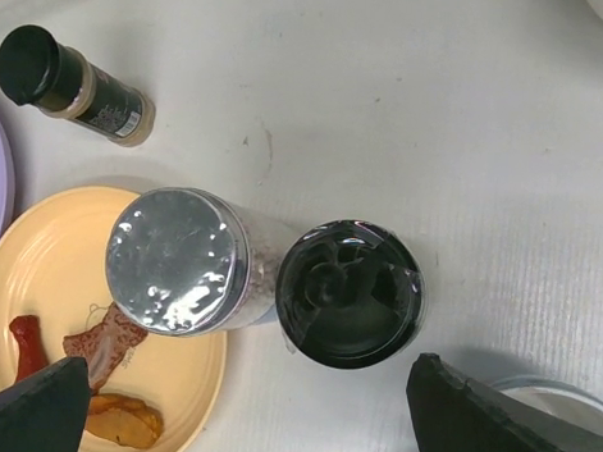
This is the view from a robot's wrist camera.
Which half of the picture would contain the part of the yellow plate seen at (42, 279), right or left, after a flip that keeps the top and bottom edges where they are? Right
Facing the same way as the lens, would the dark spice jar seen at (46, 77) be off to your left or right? Left
